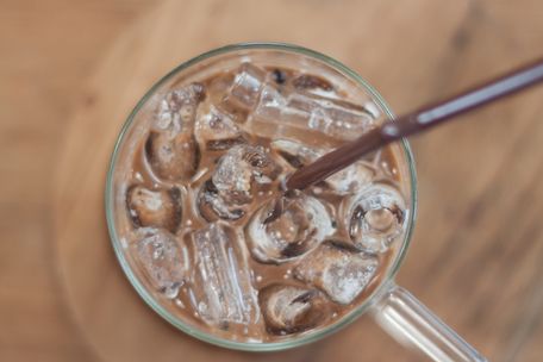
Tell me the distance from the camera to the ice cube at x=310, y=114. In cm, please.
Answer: Roughly 32.5 centimeters from the viewpoint.
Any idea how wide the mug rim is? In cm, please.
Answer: Roughly 9.1 centimeters.
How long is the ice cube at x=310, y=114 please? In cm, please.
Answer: 3.6 centimeters or so.
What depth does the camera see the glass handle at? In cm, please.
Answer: The camera is 31.6 centimeters from the glass handle.
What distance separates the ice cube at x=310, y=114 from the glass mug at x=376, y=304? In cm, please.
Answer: About 6.0 centimeters.
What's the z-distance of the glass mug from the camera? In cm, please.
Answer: The depth is 32.2 centimeters.
